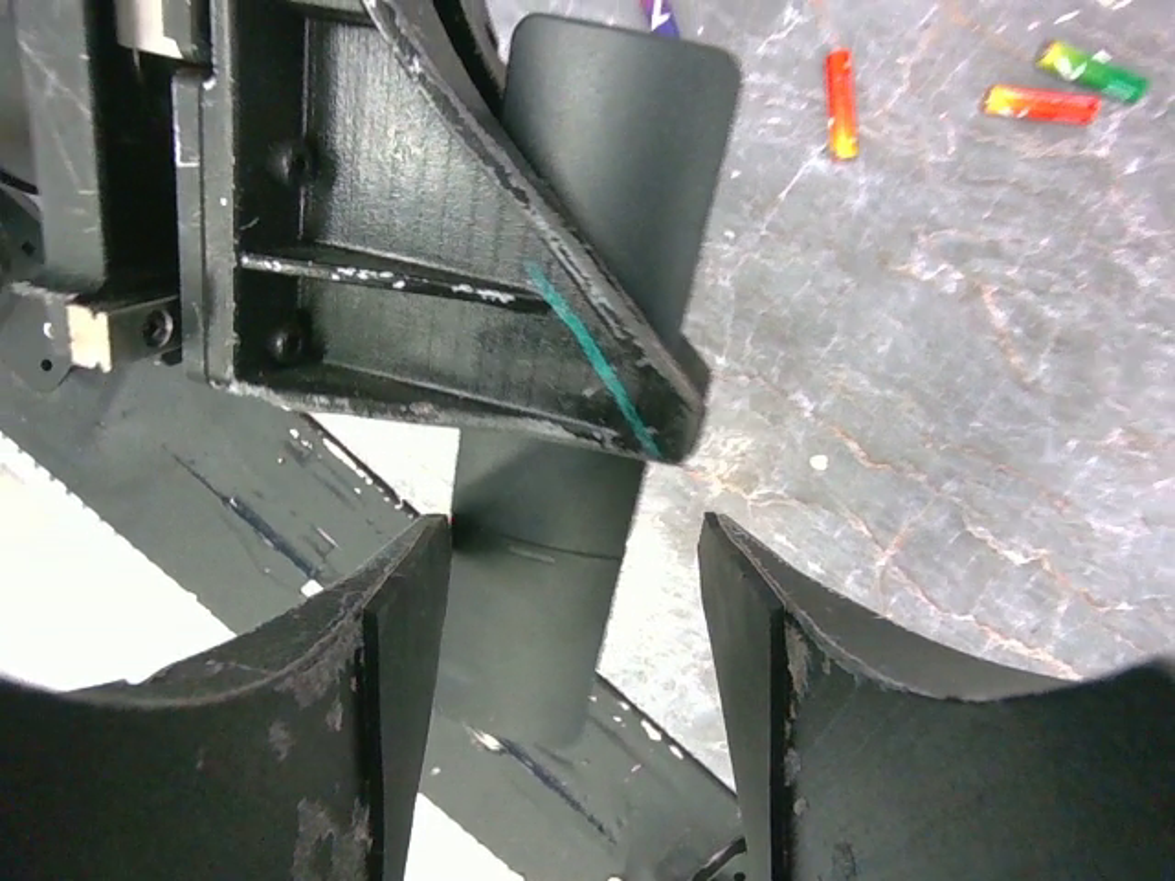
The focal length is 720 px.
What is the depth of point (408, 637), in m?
0.11
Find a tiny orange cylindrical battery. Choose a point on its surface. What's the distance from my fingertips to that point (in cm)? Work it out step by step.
Where the fingertips would meet: at (573, 529), depth ≈ 14.9 cm
Tiny orange cylindrical battery: at (838, 65), depth ≈ 29.9 cm
Ahead = object depth - fingertip depth = 29.9 - 14.9 = 15.0 cm
Right of the fingertips ≈ 10.9 cm
Down from the fingertips ≈ -17.7 cm
Straight-line distance = sqrt(ahead^2 + right^2 + down^2) = sqrt(15.0^2 + 10.9^2 + (-17.7)^2) = 25.6 cm
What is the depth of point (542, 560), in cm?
14.7
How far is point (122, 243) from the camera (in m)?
0.11
